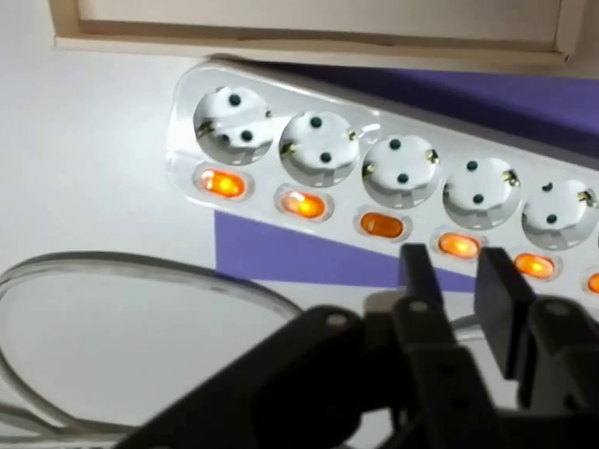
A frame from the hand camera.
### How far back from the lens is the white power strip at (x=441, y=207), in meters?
0.286m

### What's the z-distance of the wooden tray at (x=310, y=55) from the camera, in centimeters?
27.5cm

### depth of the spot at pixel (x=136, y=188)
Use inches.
13.3in

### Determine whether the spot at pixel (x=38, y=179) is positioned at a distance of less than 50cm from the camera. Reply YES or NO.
YES

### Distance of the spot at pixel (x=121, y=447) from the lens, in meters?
0.088m

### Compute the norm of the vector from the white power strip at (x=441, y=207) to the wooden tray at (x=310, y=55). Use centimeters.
9.9cm

